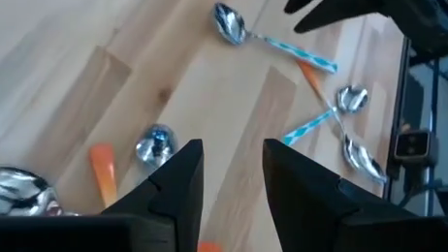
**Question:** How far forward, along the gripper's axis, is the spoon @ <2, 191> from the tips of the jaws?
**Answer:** 7.6 cm

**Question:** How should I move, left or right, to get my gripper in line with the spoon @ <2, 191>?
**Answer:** left

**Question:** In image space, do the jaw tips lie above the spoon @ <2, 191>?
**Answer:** yes

